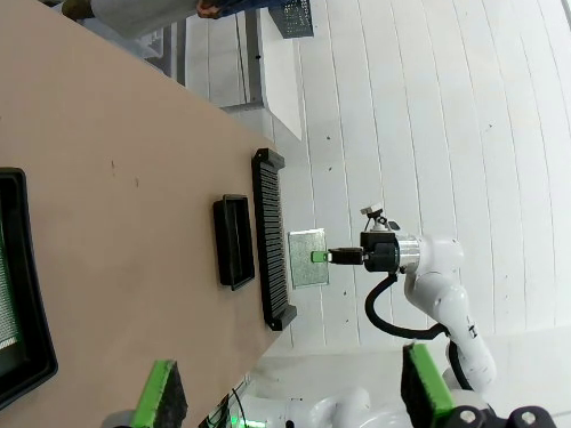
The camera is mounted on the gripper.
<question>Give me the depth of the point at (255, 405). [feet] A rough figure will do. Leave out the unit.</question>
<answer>4</answer>
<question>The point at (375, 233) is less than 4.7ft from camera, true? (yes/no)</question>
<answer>Yes</answer>
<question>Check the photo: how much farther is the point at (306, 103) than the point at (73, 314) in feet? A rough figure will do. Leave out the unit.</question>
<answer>6</answer>
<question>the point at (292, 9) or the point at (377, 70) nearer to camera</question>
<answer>point at (292, 9)</answer>
